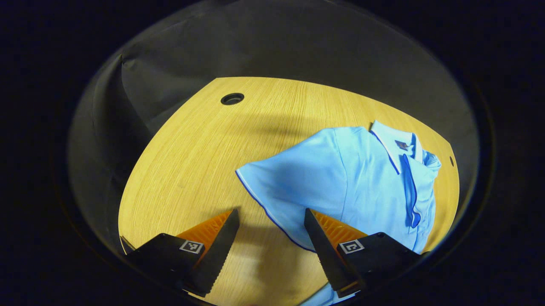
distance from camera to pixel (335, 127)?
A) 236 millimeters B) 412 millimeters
A)
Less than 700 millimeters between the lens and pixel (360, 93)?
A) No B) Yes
B)
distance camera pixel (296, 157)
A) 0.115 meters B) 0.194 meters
B)
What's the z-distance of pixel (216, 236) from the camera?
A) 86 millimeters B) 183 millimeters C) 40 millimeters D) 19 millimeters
A)
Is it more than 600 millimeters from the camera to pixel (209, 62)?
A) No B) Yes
A)
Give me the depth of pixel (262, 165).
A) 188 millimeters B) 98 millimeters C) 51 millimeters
A)
